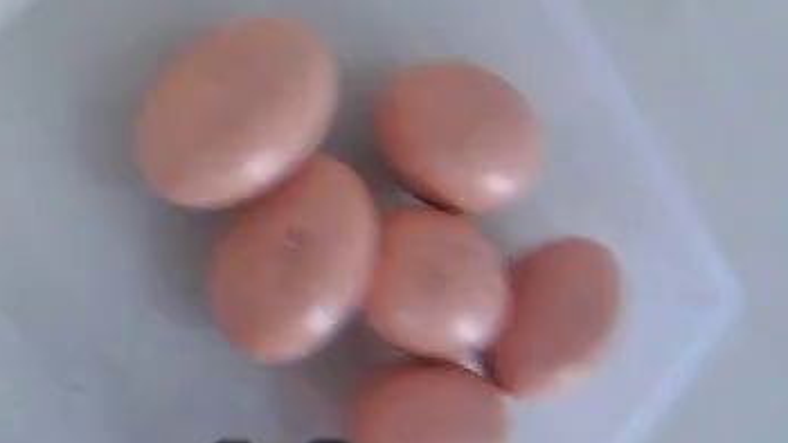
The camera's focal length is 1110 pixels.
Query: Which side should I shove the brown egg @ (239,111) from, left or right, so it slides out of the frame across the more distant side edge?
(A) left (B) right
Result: A
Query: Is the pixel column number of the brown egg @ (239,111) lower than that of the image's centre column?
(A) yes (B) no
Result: A
